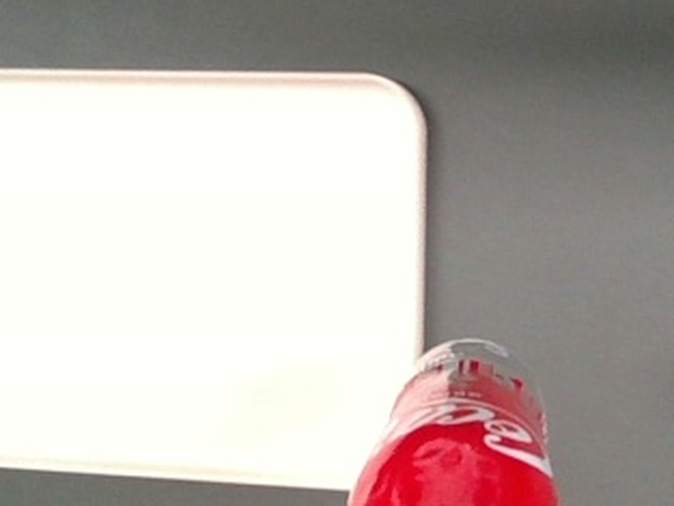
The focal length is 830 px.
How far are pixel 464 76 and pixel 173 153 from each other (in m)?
0.191

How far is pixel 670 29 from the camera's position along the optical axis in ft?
1.562

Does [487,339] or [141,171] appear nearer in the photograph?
[487,339]

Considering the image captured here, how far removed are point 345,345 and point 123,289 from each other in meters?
0.152

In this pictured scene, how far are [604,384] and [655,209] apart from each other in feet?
0.374

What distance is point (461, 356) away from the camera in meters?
0.226

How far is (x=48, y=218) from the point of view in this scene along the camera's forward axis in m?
0.581

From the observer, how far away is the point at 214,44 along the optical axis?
54.3 centimetres

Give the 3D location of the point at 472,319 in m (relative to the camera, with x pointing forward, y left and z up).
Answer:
(0.519, -0.086, -0.042)

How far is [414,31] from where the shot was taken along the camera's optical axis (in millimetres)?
513

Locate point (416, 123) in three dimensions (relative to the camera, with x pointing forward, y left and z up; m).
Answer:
(0.515, -0.050, 0.079)

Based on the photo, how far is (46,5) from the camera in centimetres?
56.7

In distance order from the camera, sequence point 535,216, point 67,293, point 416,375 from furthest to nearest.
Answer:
1. point 67,293
2. point 535,216
3. point 416,375

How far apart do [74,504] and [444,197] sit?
0.333m

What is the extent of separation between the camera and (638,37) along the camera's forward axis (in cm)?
48.1

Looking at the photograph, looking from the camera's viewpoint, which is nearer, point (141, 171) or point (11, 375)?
point (141, 171)

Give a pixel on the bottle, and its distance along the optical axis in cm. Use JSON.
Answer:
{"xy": [455, 476], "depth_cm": 16.2}

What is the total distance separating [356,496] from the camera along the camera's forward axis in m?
0.178
